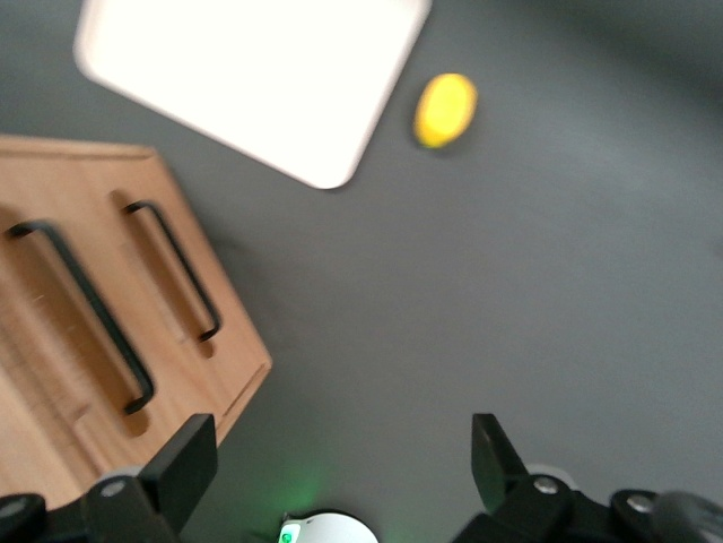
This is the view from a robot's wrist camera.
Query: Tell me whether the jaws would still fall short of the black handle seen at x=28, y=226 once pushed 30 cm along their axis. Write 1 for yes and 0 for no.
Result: 0
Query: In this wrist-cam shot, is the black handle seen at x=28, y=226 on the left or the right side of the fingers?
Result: Left.
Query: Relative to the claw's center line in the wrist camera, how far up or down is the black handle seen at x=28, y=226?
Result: Up by 6.5 cm.
